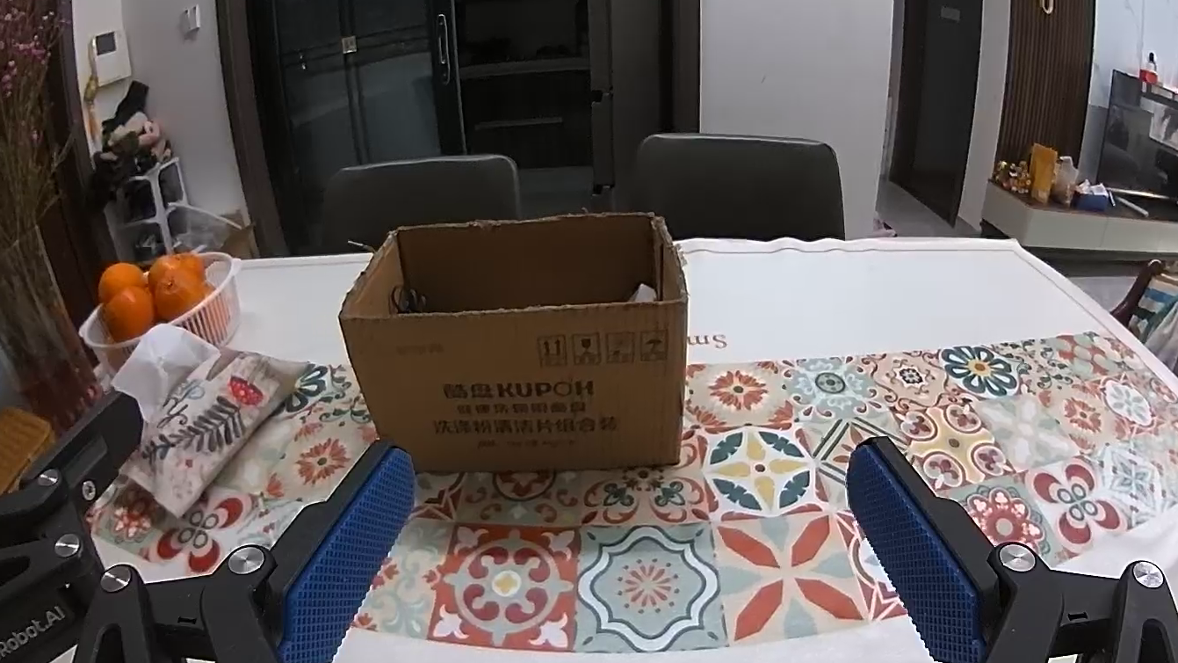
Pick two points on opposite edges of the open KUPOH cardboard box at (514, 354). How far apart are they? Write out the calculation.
True span ≈ 20.6 cm
Edge pixels: (511, 220), (518, 472)
Apparent span = √((518 − 511)² + (472 − 220)²) = 252 px
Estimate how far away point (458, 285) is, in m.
0.47
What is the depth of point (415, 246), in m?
0.45
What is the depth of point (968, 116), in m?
2.51
